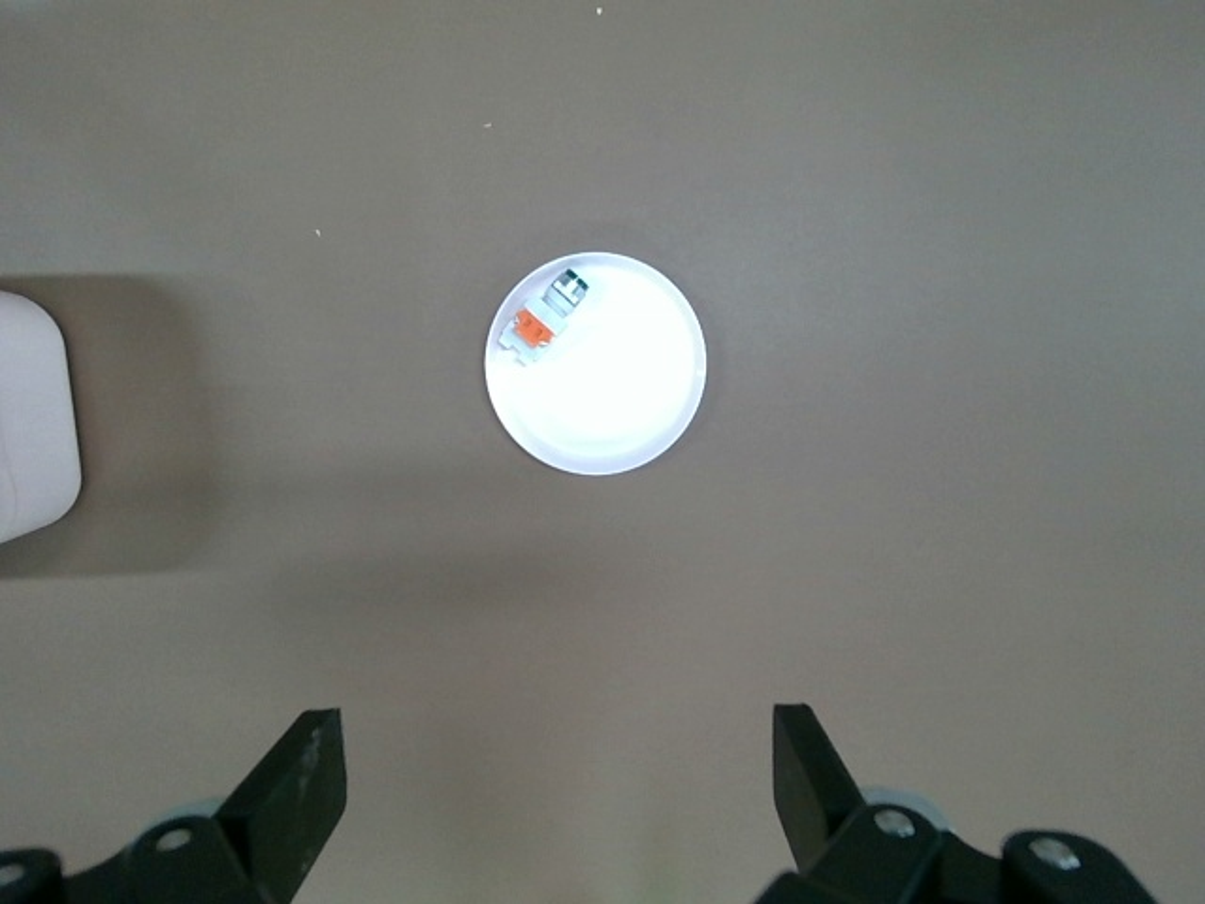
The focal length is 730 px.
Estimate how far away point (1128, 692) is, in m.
0.671
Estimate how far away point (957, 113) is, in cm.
60.5
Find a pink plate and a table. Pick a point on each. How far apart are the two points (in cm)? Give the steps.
Pink plate: at (631, 396), depth: about 62.7 cm
Table: at (560, 739), depth: about 66.8 cm
Difference across the image: about 31.8 cm
Depth difference = 66.8 - 62.7 = 4.1 cm
Total distance = sqrt(difference across the image^2 + depth difference^2) = sqrt(31.8^2 + 4.1^2) = 32.1 cm
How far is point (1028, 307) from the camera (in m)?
0.626
